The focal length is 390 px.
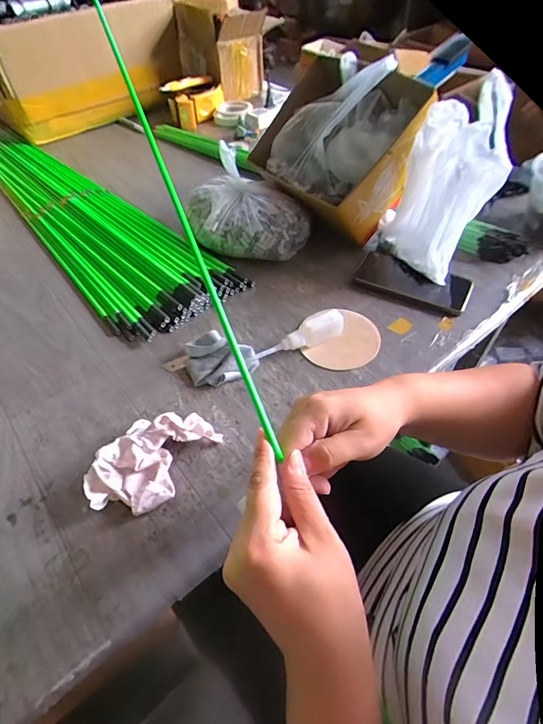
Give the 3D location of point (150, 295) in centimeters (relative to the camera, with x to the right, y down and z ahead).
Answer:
(-17.3, -9.5, 55.6)

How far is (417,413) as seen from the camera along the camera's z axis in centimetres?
30.8

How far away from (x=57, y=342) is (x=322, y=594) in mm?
488

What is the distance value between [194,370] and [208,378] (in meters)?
0.025

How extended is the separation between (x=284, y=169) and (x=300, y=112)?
0.079m

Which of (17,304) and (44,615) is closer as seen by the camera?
(44,615)

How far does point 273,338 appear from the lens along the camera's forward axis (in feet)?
1.707

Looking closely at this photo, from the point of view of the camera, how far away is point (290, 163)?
63.4 cm

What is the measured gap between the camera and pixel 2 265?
0.649 metres

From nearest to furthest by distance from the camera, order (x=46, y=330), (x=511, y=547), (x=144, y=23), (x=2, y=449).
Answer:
(x=511, y=547) → (x=2, y=449) → (x=46, y=330) → (x=144, y=23)

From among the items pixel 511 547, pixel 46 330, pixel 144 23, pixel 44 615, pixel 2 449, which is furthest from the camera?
pixel 144 23

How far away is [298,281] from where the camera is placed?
0.590 metres

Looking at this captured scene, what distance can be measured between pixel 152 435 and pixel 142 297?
0.243 meters

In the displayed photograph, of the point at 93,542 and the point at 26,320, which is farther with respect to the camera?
the point at 26,320

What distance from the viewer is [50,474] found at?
0.414 metres

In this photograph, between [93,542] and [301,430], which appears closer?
[301,430]

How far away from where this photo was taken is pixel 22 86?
2.833 ft

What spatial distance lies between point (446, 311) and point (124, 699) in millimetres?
956

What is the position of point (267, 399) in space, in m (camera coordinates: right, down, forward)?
(-0.005, 0.044, 0.463)

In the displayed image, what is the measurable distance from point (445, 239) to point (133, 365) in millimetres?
443

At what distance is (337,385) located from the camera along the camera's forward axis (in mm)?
470

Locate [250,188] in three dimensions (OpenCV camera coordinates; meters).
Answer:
(-0.033, -0.270, 0.609)

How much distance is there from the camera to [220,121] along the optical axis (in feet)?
2.996
